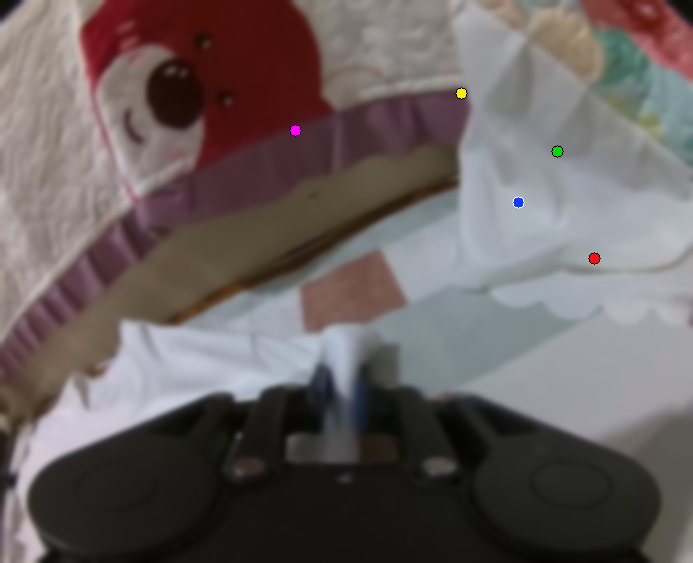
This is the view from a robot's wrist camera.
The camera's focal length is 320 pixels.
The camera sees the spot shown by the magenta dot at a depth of 20.3 cm.
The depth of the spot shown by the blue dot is 18.5 cm.
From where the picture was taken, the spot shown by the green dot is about 16.4 cm away.
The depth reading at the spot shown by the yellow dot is 19.3 cm.
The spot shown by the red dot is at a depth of 13.6 cm.
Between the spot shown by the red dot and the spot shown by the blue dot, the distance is 6.8 cm.
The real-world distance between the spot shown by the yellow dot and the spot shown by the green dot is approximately 8.3 cm.
